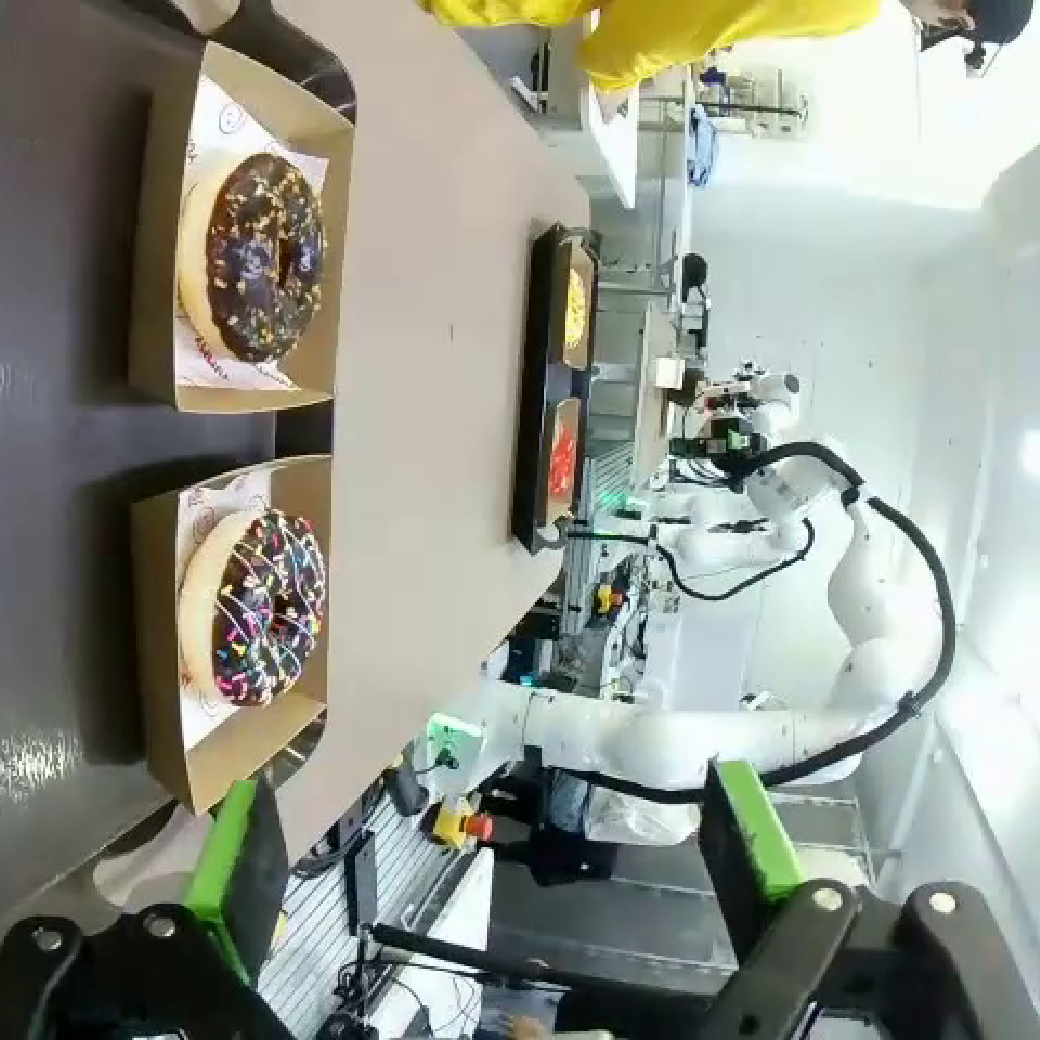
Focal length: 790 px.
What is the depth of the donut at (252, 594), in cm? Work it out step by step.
Physical size: about 8.8 cm
Edges: (239, 705), (261, 511)
Size in the image = sqrt((261 - 239)^2 + (705 - 511)^2) = 195 px
Depth = focal length * physical size / size in the image = 790 * 8.8 / 195 = 35.7 cm
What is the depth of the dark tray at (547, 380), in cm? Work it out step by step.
Physical size: about 38.0 cm
Edges: (542, 550), (568, 230)
Size in the image = sqrt((568 - 542)^2 + (550 - 230)^2) = 321 px
Depth = focal length * physical size / size in the image = 790 * 38.0 / 321 = 93.5 cm
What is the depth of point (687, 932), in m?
3.48
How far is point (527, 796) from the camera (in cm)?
335.1
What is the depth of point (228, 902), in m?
0.10
